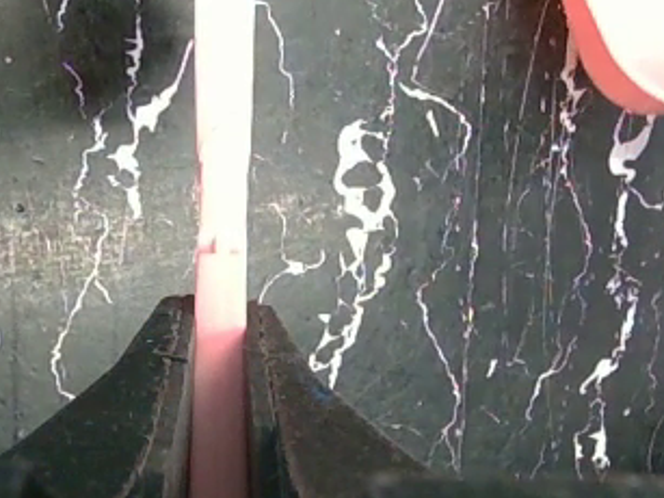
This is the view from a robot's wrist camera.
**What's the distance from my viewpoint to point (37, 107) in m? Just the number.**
0.270

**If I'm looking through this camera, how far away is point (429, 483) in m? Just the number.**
0.038

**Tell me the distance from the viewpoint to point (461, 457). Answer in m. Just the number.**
0.389

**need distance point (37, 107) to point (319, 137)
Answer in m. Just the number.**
0.103

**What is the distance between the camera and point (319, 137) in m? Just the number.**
0.317

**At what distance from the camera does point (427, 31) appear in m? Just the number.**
0.325

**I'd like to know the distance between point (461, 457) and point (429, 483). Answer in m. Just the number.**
0.364

